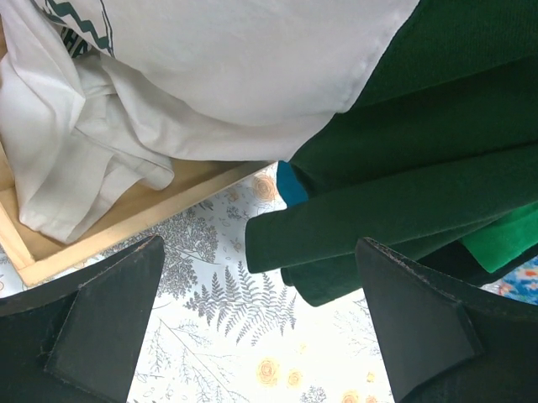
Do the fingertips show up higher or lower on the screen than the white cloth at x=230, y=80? Lower.
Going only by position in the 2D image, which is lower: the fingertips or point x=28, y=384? Point x=28, y=384.
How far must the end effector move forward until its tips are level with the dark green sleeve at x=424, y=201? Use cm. 2.8 centimeters.
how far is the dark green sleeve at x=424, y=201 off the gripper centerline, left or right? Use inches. 3.3 inches to the right.
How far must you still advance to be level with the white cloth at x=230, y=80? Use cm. 11.8 centimeters.
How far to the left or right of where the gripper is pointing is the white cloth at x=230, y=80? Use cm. 2.0 centimeters to the left.
